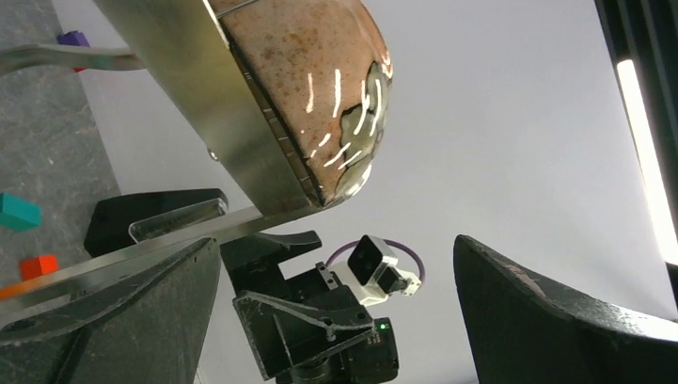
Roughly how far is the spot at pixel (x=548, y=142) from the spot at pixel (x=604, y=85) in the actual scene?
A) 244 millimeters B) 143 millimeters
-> B) 143 millimeters
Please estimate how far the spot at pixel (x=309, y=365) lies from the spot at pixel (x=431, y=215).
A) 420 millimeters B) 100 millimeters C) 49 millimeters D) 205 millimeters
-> A) 420 millimeters
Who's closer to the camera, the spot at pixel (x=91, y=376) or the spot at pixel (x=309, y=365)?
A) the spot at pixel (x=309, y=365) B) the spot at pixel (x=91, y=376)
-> B) the spot at pixel (x=91, y=376)
